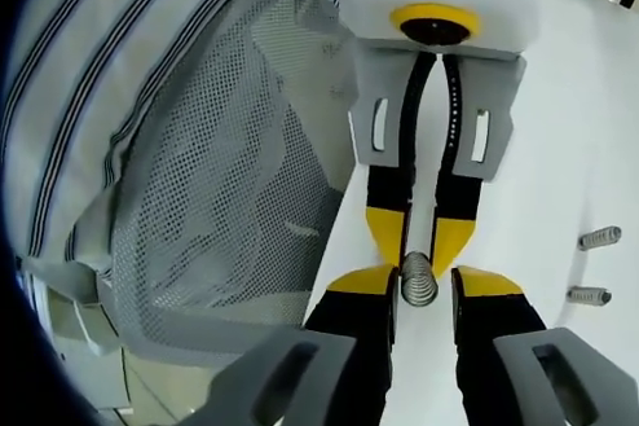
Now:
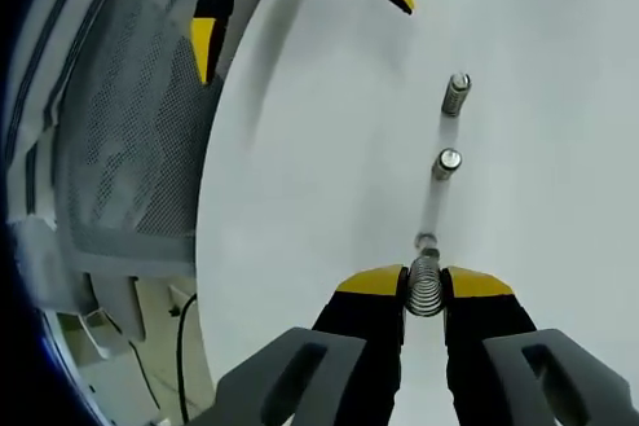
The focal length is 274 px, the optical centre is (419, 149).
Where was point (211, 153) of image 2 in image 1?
[333, 255]
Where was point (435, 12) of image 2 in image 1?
[571, 144]
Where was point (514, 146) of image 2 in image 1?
[622, 272]
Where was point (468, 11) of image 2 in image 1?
[595, 145]
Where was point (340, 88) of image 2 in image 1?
[493, 215]
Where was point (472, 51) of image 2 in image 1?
[599, 187]
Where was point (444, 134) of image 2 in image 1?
[577, 264]
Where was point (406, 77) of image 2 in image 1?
[551, 210]
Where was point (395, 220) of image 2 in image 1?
hidden
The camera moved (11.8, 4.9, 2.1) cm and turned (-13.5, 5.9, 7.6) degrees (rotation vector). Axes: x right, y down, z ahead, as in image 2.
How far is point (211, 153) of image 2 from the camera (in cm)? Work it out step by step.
Match in image 1: (333, 255)
Lens distortion: too large to triangulate
Depth by eye ~ 22.0 cm
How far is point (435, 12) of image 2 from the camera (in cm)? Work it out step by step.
Match in image 1: (571, 144)
Lens distortion: too large to triangulate
Depth by eye ~ 25.5 cm
